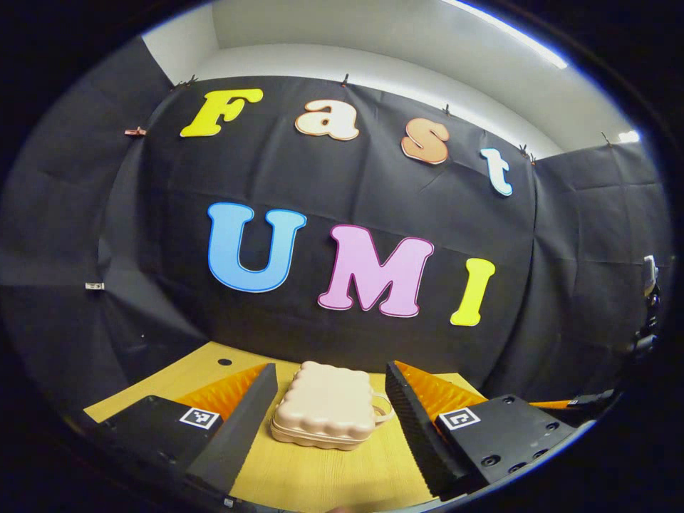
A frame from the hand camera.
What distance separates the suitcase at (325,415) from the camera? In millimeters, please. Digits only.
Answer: 362
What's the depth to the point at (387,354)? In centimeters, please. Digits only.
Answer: 77.1
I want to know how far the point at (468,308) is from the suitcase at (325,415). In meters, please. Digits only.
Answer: 0.686
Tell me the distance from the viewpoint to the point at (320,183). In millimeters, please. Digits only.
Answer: 726
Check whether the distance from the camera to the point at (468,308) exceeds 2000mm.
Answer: no
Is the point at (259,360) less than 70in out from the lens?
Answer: yes
